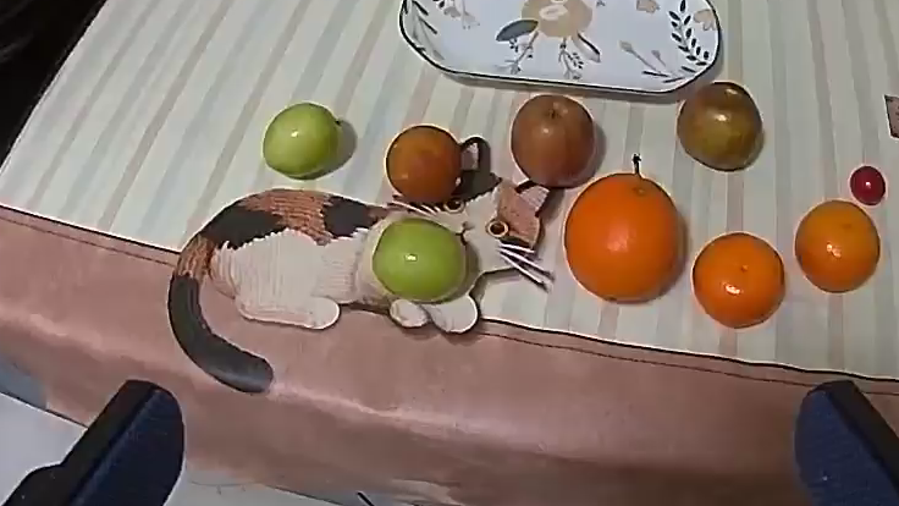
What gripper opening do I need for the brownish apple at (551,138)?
6.1 centimetres
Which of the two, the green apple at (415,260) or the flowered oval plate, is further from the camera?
the flowered oval plate
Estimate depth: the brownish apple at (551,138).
51.7 centimetres
